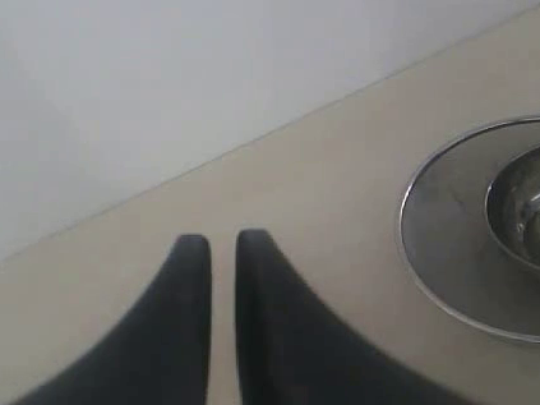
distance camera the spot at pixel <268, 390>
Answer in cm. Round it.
I'd say 7 centimeters.

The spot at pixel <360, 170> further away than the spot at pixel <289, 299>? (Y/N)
Y

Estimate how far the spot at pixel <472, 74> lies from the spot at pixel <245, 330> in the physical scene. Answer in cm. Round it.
68 centimeters

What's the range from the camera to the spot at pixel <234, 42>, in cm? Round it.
Looks like 70 centimeters.

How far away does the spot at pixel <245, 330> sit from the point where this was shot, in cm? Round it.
I'd say 9 centimeters.

